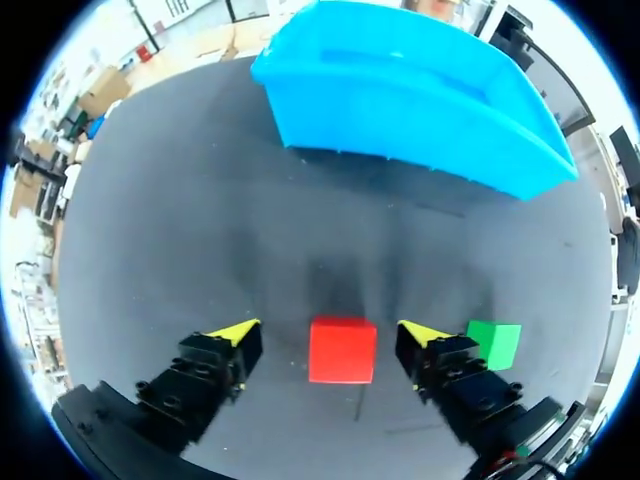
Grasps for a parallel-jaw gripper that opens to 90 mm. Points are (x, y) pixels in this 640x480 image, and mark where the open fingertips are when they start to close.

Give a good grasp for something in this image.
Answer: [[291, 339], [384, 345]]

